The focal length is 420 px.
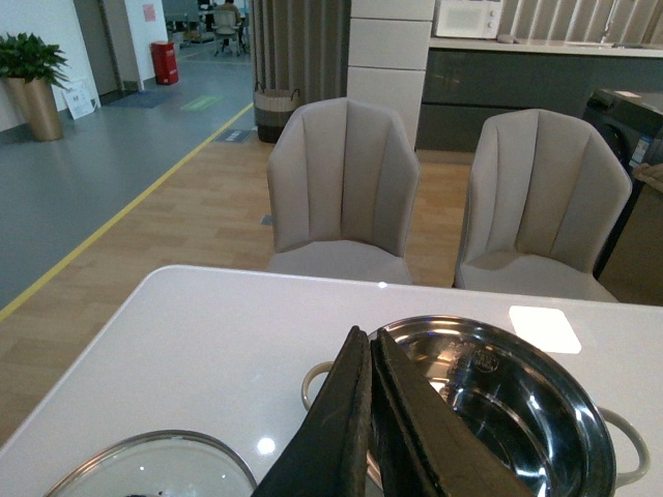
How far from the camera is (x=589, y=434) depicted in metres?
0.368

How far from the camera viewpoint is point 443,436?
0.066 m

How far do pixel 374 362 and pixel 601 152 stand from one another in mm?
1449

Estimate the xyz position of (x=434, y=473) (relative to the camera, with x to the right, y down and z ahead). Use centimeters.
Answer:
(1.5, 3.2, 5.9)

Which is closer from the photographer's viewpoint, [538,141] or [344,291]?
[344,291]

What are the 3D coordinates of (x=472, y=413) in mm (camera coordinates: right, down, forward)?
(159, 178, 461)

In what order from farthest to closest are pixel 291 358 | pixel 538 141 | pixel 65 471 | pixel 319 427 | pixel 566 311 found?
pixel 538 141 > pixel 566 311 > pixel 291 358 > pixel 65 471 > pixel 319 427

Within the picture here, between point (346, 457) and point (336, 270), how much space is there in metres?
1.251

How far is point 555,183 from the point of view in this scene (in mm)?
1306

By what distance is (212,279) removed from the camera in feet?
2.527

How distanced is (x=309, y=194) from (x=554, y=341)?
92.0 cm

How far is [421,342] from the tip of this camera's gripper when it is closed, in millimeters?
374

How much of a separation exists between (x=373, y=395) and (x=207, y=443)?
1.527 feet

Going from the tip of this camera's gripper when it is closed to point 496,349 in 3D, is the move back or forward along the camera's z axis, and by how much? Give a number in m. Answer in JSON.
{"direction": "forward", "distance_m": 0.349}

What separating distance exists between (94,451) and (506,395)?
47.0cm

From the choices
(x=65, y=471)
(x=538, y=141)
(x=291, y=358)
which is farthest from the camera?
(x=538, y=141)

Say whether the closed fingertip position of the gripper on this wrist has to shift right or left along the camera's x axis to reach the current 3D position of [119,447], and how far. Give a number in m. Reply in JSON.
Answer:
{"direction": "left", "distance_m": 0.253}

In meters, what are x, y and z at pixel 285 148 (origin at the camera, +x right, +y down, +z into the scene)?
(-0.141, -0.329, 1.282)

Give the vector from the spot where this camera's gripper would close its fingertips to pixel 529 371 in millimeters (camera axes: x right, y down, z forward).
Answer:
(200, 101, 330)

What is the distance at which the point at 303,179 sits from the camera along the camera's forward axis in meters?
1.358

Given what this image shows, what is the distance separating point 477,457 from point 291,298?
0.677 m

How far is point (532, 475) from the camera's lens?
1.322ft

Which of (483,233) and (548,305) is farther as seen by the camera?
(483,233)

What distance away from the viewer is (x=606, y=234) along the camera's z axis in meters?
1.289

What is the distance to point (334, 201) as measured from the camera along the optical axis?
142.5 cm

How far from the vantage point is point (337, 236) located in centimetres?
149.1
